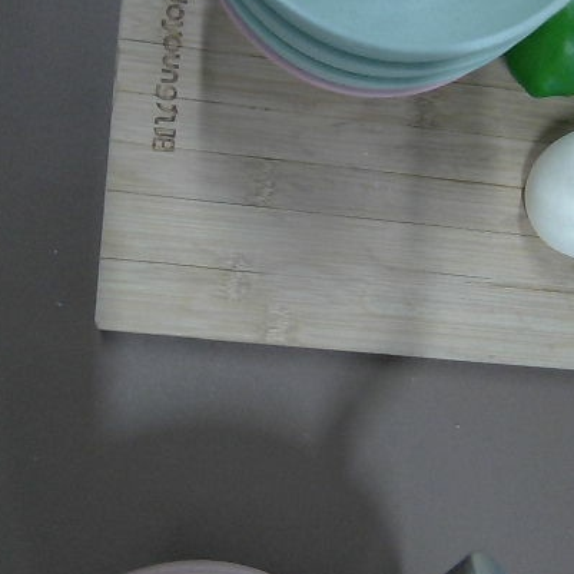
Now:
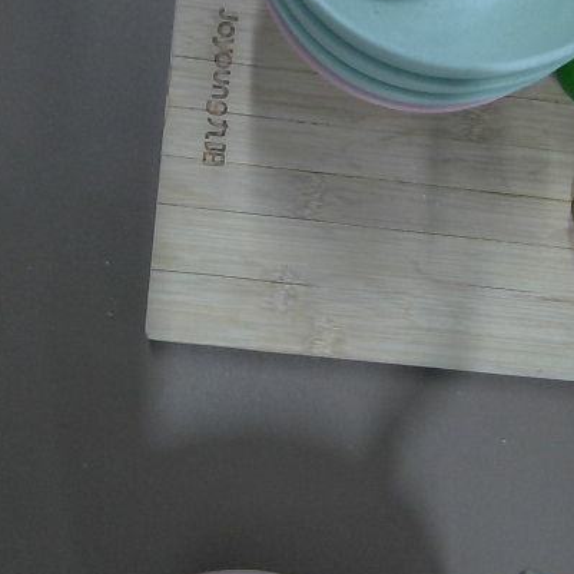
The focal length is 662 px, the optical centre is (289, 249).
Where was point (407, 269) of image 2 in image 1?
[360, 256]
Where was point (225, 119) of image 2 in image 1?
[175, 104]
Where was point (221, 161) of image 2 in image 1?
[171, 146]
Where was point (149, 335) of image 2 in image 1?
[100, 325]
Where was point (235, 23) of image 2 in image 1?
[184, 6]
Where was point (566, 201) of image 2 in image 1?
[516, 187]
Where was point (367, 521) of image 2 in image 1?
[322, 508]
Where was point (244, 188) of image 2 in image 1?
[195, 174]
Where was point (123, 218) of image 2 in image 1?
[72, 206]
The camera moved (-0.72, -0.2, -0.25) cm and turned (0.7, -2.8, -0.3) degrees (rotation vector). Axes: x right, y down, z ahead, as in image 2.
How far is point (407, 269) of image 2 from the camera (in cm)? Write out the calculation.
In image 1: (360, 256)
Lens distortion: small
With the camera's turn undone = (360, 256) rotated by (-0.7, 2.8, 0.3) degrees = (393, 265)
Disparity in x = 393 - 407 = -14 px
Pixels from centre = 393 - 289 = 104 px
Depth = (focal length * move right - pixels from centre * move ahead) / disparity = (662 * (-0.72) - 104 * (-0.25)) / (-14) = (-476.64 - (-26)) / (-14) = -450.64 / (-14) = 32.2 cm
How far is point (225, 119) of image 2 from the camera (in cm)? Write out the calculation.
In image 1: (175, 104)
Lens distortion: small
With the camera's turn undone = (175, 104) rotated by (-0.7, 2.8, 0.3) degrees = (209, 113)
Disparity in x = 209 - 225 = -16 px
Pixels from centre = 209 - 289 = -80 px
Depth = (focal length * move right - pixels from centre * move ahead) / disparity = (662 * (-0.72) - (-80) * (-0.25)) / (-16) = (-476.64 - 20) / (-16) = -496.64 / (-16) = 31.0 cm
